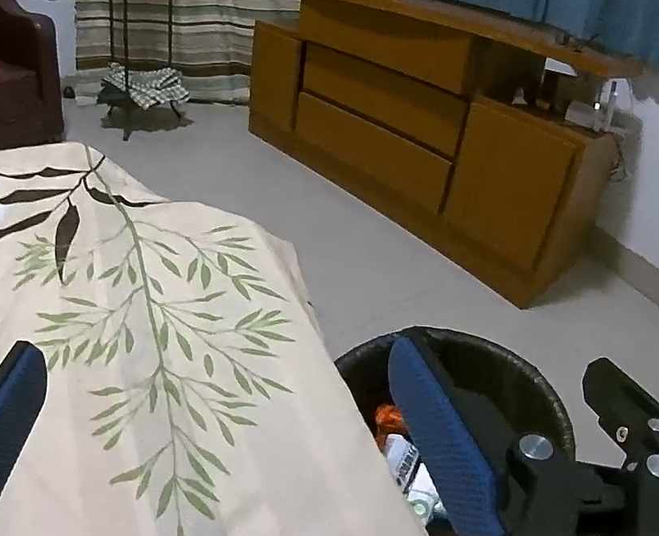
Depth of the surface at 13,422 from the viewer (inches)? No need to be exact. 3 inches
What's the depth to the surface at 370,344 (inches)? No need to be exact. 19 inches
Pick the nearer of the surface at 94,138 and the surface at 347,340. the surface at 347,340
